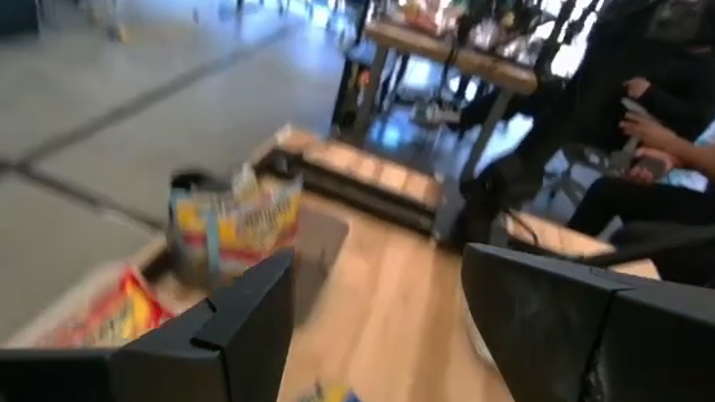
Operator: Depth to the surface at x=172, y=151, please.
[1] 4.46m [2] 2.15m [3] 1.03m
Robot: [2]
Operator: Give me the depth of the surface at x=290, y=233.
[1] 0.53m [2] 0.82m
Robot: [1]
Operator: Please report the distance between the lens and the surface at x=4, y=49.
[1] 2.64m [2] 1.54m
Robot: [1]
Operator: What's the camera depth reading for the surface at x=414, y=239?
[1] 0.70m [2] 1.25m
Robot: [1]
